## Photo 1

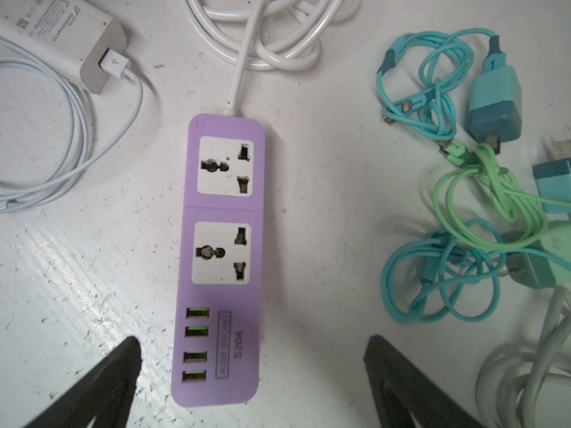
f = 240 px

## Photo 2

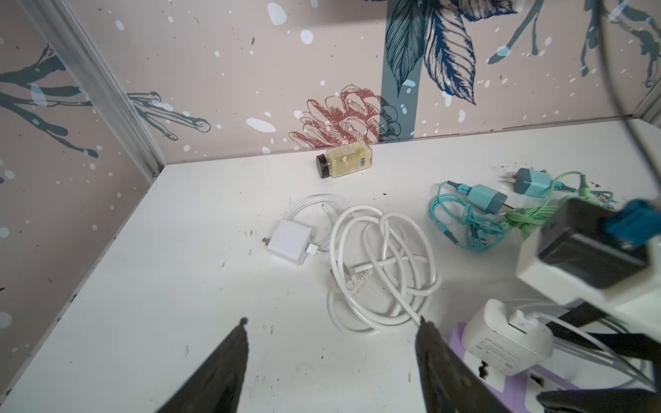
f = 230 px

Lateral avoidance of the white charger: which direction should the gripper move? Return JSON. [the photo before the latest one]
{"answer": "right"}
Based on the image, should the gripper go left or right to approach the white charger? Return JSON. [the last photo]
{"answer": "right"}
